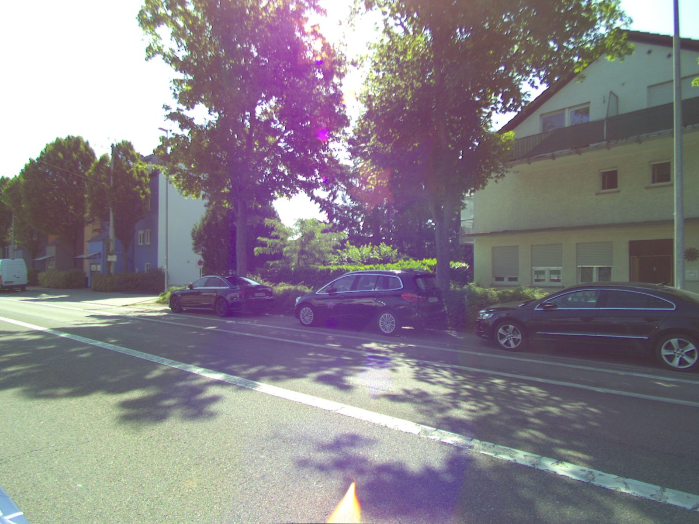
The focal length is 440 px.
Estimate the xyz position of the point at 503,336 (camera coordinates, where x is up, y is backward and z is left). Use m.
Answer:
(-1.49, -9.20, -3.17)

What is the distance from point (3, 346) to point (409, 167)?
10.3 m

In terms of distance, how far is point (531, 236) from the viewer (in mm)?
19159

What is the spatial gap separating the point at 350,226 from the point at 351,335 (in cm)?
2422

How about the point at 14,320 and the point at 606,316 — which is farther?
the point at 14,320

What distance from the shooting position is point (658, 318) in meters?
7.64

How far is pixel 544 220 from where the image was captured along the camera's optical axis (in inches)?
741

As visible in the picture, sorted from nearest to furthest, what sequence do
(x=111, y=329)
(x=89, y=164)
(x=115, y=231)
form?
(x=111, y=329) < (x=115, y=231) < (x=89, y=164)

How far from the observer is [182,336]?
32.3ft

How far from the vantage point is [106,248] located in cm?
3082

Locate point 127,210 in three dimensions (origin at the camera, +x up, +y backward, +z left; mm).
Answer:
(3570, -30334, 15893)

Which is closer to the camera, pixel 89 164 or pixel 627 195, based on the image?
pixel 627 195

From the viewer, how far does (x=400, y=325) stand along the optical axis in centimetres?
1071

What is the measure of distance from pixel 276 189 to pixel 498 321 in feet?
45.4

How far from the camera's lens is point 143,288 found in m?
32.4

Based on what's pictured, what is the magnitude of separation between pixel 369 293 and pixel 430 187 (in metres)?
3.74

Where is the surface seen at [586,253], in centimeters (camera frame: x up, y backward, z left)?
(33, -1769, -927)

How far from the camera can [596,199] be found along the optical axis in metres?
17.4

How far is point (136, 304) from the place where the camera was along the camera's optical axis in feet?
71.6

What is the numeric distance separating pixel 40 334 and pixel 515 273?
57.8 feet

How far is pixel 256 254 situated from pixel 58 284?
24.3 m

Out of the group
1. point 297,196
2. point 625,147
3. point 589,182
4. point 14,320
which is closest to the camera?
point 14,320

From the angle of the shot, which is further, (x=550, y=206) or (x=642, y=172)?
(x=550, y=206)
